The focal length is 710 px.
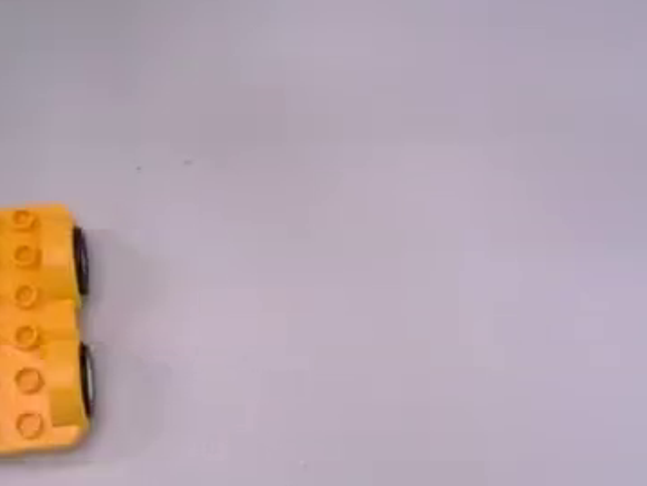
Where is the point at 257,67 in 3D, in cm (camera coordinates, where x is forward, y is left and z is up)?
(34.1, 3.2, 8.3)

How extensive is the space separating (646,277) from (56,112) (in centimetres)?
26.9

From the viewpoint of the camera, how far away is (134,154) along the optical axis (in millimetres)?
307

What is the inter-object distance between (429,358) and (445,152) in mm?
101

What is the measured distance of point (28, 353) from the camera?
0.237 m

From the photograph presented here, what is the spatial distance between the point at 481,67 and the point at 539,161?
0.187 ft

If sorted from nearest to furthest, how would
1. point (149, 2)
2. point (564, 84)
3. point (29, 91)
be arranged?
point (29, 91), point (149, 2), point (564, 84)

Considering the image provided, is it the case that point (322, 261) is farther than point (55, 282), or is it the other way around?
point (322, 261)

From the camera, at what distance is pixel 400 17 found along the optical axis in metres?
0.372

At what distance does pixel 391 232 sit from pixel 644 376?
4.65 inches

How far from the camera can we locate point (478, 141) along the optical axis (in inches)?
13.54

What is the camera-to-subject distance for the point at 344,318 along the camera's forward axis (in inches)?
11.39

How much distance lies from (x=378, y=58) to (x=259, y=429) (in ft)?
0.628

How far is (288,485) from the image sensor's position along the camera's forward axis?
0.254m

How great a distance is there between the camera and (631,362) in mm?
305

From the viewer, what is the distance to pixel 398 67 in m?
0.357

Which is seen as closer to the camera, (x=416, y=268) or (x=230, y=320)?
(x=230, y=320)

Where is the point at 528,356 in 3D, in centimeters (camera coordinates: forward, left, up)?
(29.7, -8.2, -4.7)

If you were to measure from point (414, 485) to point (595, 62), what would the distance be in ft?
0.779

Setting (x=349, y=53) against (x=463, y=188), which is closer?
(x=463, y=188)

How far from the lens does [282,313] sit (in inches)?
11.23

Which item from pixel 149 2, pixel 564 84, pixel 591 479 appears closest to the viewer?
pixel 591 479

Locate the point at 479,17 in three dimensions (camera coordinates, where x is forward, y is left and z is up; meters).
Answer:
(0.382, -0.078, 0.114)
